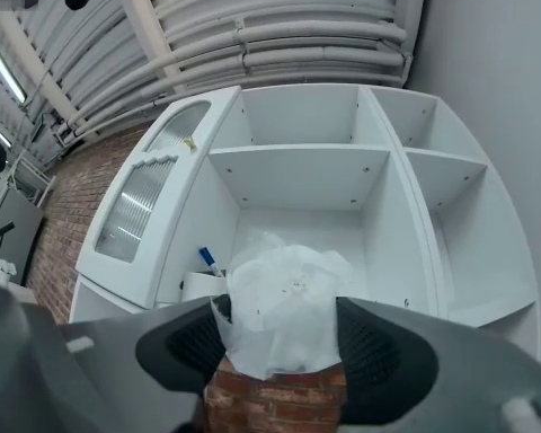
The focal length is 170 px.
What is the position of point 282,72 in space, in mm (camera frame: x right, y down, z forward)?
(62, -941, 916)

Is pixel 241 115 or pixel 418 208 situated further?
pixel 241 115

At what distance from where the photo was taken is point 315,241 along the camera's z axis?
0.470 meters

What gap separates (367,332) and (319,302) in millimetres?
28

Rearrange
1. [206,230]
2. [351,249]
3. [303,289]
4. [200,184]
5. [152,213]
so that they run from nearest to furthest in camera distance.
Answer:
[303,289] < [152,213] < [200,184] < [206,230] < [351,249]

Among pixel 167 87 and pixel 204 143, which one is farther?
pixel 167 87

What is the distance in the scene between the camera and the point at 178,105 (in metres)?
0.520

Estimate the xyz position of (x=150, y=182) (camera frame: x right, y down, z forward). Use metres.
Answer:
(-0.275, -0.077, 0.345)

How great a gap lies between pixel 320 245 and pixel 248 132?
475 mm

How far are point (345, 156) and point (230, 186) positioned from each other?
0.300 m

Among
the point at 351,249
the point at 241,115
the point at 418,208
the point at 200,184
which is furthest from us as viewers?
the point at 241,115

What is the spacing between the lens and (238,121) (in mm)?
502

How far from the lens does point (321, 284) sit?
0.085 meters

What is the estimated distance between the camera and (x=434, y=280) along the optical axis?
0.163m

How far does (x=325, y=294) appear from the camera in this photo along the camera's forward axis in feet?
0.268

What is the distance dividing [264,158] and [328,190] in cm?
18.1

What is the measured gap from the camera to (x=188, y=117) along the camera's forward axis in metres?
0.464

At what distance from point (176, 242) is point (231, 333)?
0.246 meters

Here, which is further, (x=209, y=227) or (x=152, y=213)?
(x=209, y=227)

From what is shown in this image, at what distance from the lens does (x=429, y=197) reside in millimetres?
358

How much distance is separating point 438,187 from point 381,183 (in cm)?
18.9

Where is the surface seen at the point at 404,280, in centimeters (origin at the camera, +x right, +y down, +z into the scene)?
(21.5, 10.5, 22.0)

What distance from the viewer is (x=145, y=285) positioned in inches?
8.61
